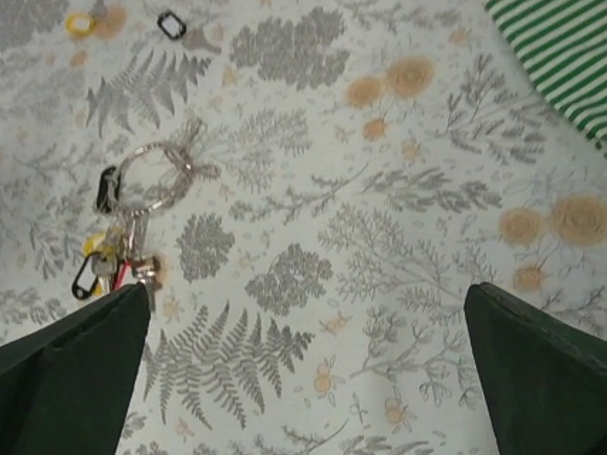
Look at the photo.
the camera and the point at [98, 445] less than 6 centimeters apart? No.
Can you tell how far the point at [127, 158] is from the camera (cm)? 55.6 centimeters.
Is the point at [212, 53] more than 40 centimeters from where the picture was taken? Yes.
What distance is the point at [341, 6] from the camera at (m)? 0.521 meters.
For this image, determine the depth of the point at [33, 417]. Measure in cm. 8.9 centimeters.
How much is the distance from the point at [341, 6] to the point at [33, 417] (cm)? 50.0 centimeters.
